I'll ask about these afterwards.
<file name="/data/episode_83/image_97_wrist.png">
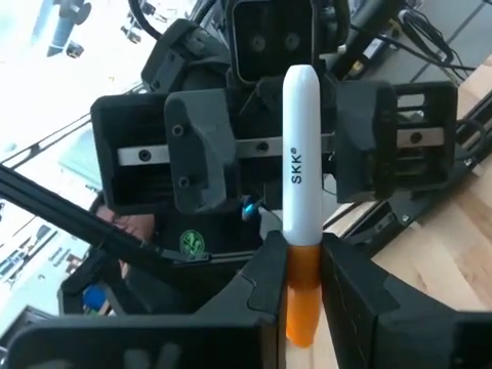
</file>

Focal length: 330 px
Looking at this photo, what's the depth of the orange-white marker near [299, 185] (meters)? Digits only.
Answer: 0.097
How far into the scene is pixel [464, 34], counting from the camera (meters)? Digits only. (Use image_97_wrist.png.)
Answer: 2.317
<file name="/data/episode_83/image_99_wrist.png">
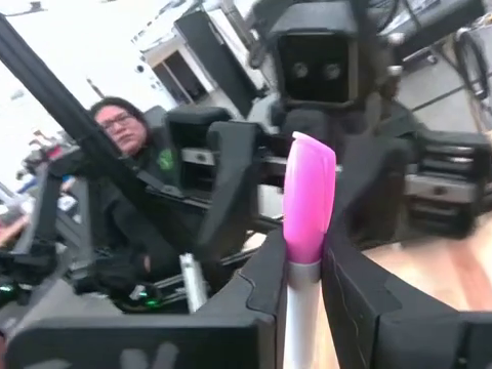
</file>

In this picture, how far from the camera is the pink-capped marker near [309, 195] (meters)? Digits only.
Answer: 0.089
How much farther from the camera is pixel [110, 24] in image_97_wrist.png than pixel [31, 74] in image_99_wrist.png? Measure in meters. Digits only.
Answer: 3.373
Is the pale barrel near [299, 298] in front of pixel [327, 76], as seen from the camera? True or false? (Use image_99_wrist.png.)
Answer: True.
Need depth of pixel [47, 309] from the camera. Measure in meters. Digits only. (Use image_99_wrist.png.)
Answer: 3.155
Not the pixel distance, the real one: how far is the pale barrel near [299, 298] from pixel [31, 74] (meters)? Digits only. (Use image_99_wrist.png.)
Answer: 0.477
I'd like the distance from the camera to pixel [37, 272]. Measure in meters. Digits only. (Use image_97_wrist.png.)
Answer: 4.655
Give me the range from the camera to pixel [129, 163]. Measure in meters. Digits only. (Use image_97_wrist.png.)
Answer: 0.178
